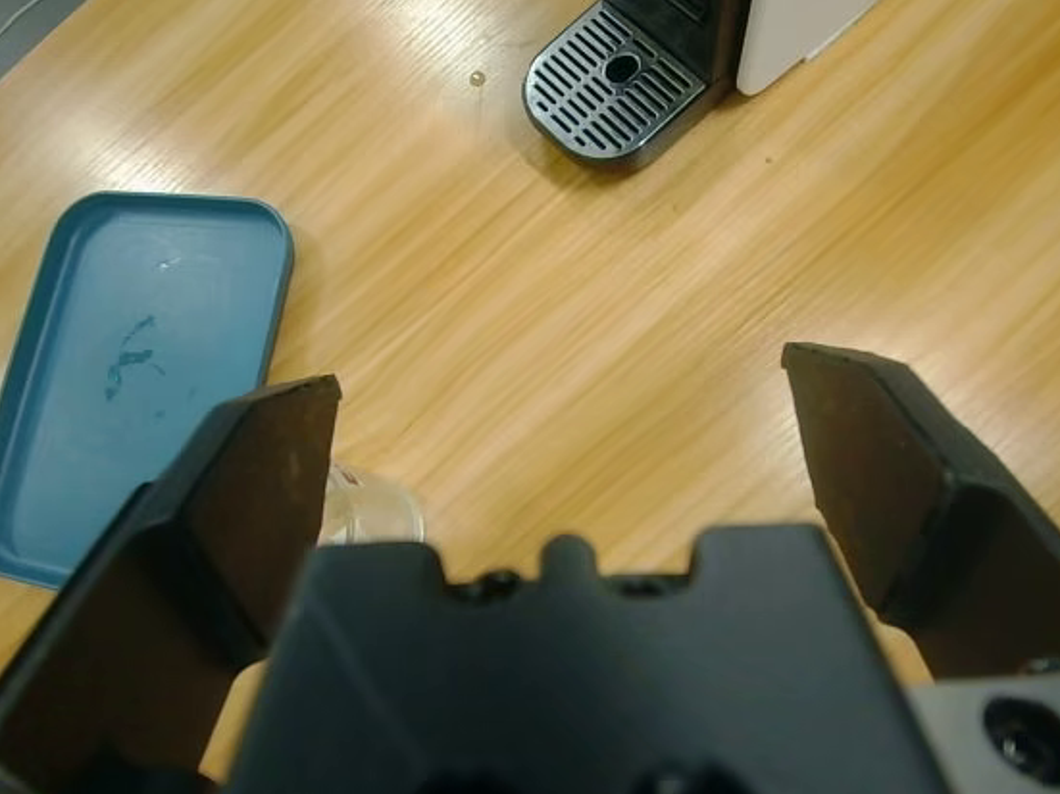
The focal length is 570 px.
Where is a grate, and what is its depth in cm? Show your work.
Position in the image: (603, 87)
Endpoints: (554, 140), (653, 41)
Apparent size = √((653 − 554)² + (140 − 41)²) = 140 px
Physical size ≈ 7.6 cm
Depth = focal length × physical size ÷ apparent size = 570 × 7.6 ÷ 140 = 30.9 cm
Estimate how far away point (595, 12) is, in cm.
31.4
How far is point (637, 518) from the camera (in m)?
0.287
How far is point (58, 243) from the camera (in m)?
0.358
